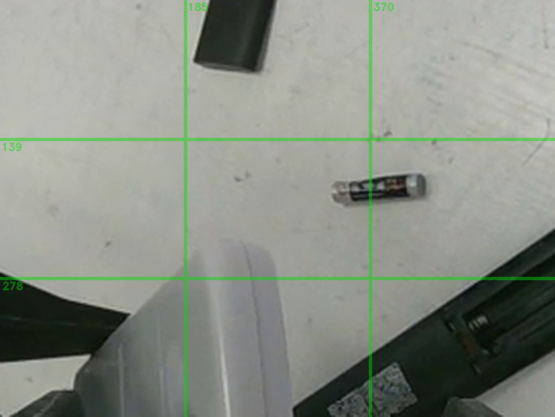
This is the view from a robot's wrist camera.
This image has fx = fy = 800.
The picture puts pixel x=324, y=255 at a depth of 37.8 cm.
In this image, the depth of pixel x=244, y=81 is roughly 41.8 cm.
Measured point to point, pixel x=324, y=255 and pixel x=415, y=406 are 8.6 cm apart.
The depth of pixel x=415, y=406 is 32.7 cm.
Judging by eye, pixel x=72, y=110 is 49.1 cm from the camera.
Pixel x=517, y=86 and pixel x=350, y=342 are 13.1 cm apart.
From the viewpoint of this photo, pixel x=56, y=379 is 47.8 cm away.
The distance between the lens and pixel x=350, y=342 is 36.5 cm.
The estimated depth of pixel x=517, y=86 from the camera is 33.5 cm.
